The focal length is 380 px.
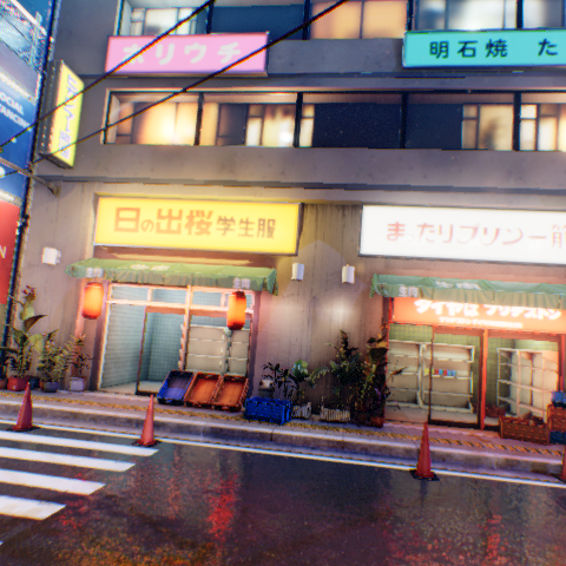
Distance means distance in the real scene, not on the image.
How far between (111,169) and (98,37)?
13.2 ft

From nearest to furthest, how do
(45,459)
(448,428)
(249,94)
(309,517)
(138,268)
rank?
(309,517) < (45,459) < (448,428) < (138,268) < (249,94)

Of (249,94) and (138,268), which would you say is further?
(249,94)

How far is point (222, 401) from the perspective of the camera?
908 centimetres

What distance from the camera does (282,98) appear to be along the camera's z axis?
10.8 metres

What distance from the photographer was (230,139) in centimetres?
1106

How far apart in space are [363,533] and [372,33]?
12.0m

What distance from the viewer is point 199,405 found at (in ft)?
29.2

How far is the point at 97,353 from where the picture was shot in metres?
10.4

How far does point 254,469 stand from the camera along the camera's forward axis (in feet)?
18.7

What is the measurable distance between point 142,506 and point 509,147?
1111 centimetres

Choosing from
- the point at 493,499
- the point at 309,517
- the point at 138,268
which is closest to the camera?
the point at 309,517

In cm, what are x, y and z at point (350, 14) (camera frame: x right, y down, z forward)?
(196, -754, 1103)

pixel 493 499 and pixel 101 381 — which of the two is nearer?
pixel 493 499

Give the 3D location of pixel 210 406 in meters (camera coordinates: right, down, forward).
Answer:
(-1.70, 2.96, 8.92)

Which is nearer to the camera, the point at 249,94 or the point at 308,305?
the point at 308,305

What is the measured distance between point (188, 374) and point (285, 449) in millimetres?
3967

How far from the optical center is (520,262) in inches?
346

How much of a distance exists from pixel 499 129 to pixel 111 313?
1173 centimetres

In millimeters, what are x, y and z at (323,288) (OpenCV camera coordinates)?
(1069, 164, 9645)

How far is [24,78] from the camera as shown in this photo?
57.4 ft

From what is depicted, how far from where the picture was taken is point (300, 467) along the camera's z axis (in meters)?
5.91

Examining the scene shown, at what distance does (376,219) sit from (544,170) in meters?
4.10
